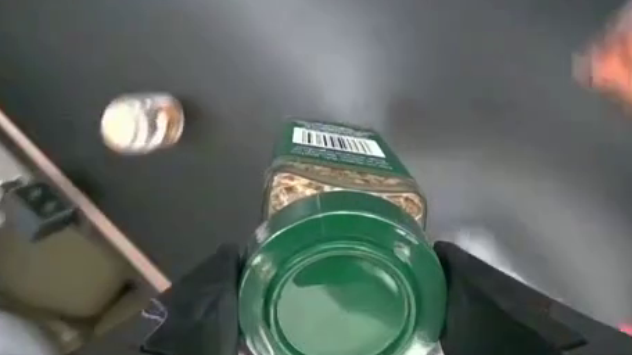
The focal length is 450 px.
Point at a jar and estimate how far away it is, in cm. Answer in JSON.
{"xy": [334, 157], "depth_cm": 12.5}
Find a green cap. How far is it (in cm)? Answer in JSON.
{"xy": [343, 284], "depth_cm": 9.4}
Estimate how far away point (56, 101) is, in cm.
42.8
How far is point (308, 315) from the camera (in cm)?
9.5
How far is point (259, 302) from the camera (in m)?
0.09
